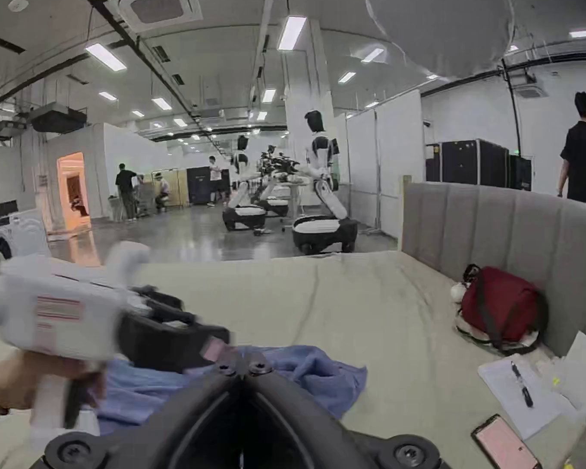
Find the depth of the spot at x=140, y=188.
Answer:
Roughly 6000 mm from the viewpoint.
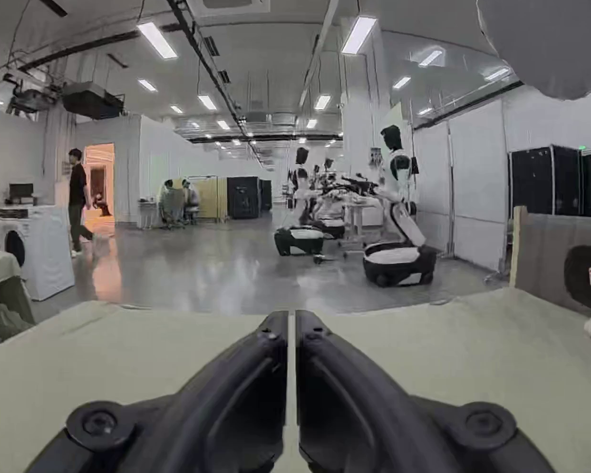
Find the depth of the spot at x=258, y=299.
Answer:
Roughly 2391 mm from the viewpoint.
